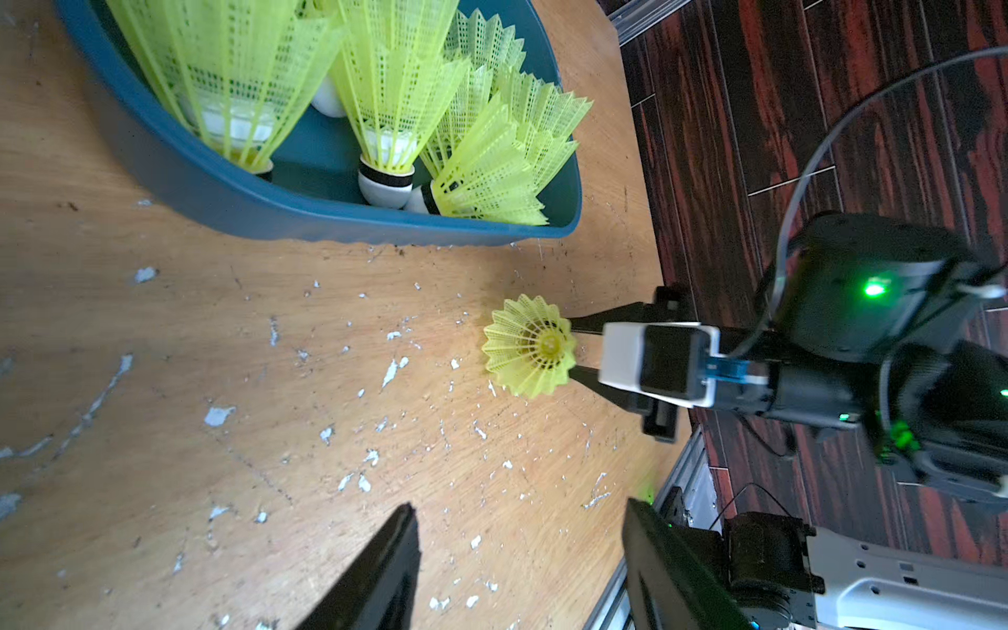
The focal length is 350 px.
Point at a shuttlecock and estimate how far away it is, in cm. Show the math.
Location: (529, 339)
Edges: (517, 300), (540, 393)
Apparent span = sqrt((540 - 517)^2 + (393 - 300)^2) = 96 px
Real span ≈ 6.6 cm
Distance = focal length * real span / apparent span = 350 * 6.6 / 96 = 24.1 cm
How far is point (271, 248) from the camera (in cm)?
15.6
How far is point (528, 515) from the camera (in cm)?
26.6
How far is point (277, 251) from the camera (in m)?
0.158
